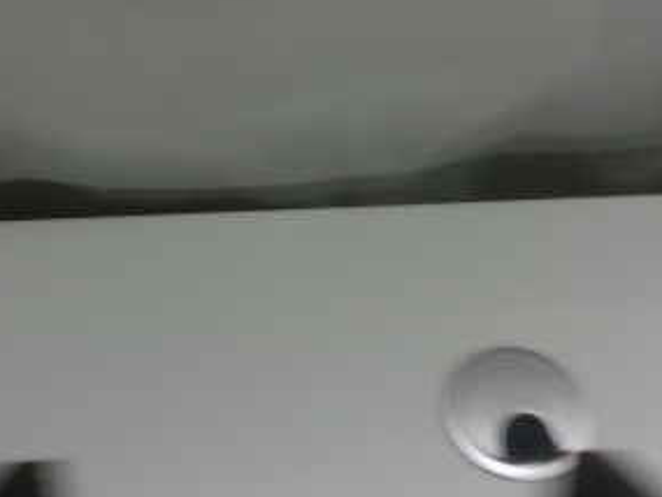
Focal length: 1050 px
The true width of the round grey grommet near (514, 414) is 5.5 centimetres.
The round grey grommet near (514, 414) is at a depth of 41.4 centimetres.
